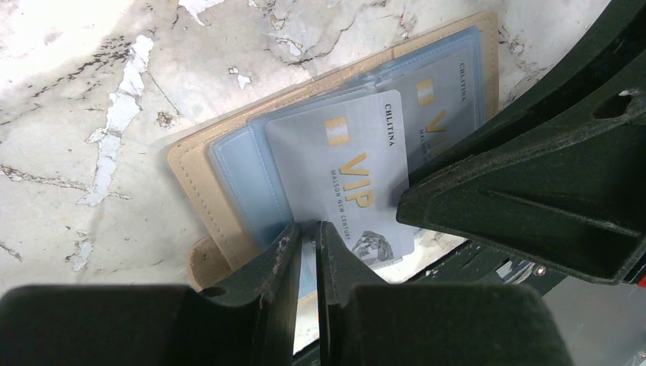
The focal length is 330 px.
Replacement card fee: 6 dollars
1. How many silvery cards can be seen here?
Two
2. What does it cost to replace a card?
6 dollars
3. How far does the camera sit from point x=411, y=45, in centimeters?
roughly 14.7 cm
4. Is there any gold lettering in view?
Yes, there is.
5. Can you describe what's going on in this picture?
Black gripper parts reach over a beige and pale blue holder with silvery cards in it. The holder rests on a whitish, marble-like surface with dark veins and worn patches.
6. Determine whether the card holder at x=187, y=164 is positioned at a distance of less than 5 cm from the camera. Reply YES or NO.
NO
